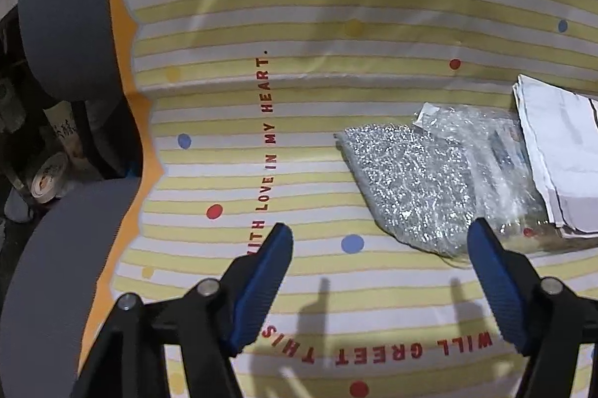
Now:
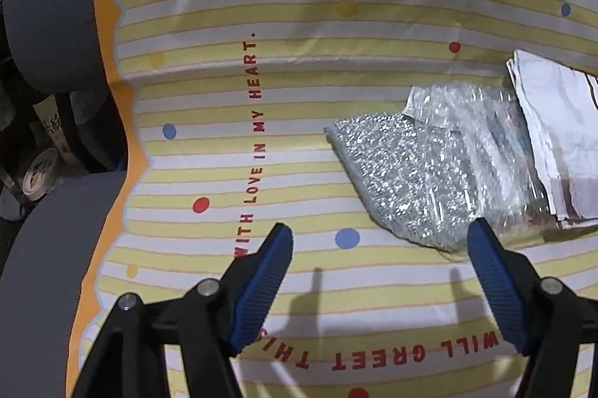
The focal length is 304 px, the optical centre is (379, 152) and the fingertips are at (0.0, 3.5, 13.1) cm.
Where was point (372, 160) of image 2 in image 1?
[379, 169]
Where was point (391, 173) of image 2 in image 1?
[396, 182]
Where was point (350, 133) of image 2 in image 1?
[359, 141]
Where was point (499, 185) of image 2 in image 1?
[497, 196]
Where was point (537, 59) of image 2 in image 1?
[540, 84]
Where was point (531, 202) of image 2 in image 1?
[529, 213]
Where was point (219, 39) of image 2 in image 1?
[233, 56]
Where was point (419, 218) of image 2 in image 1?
[420, 224]
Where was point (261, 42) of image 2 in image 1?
[273, 59]
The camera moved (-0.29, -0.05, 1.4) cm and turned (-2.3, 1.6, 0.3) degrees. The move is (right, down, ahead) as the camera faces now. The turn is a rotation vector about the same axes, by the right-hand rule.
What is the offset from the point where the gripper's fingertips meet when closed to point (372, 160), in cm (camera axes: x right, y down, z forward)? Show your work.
Match in image 1: (379, 169)
Lens distortion: small
With the camera's turn undone = (379, 169) rotated by (2.3, -1.6, -0.3) degrees = (371, 157)
Disparity in y = 157 - 160 = -3 px, too small to triangulate
Depth ≈ 20.3 cm
Right of the camera = (x - centre x) × depth / focal length = (372 - 379) × 20.3 / 304 = -0.5 cm
Down from the camera = (y - centre y) × depth / focal length = (160 - 152) × 20.3 / 304 = 0.5 cm
From the fingertips = (right, down, depth) - fingertips = (-0.5, 0.5, 20.3) - (0.0, 3.5, 13.1) = (-0.5, -3.0, 7.2) cm
Would closing now pinch that exact spot? no
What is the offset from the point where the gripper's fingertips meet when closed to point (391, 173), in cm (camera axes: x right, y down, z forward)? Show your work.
Match in image 1: (396, 182)
Lens distortion: small
With the camera's turn undone = (396, 182) rotated by (2.3, -1.6, -0.3) degrees = (388, 170)
Disparity in x = 388 - 391 = -3 px, too small to triangulate
Depth ≈ 19.6 cm
Right of the camera = (x - centre x) × depth / focal length = (391 - 379) × 19.6 / 304 = 0.8 cm
Down from the camera = (y - centre y) × depth / focal length = (173 - 152) × 19.6 / 304 = 1.4 cm
From the fingertips = (right, down, depth) - fingertips = (0.8, 1.4, 19.6) - (0.0, 3.5, 13.1) = (0.8, -2.1, 6.5) cm
Would closing now pinch that exact spot? no
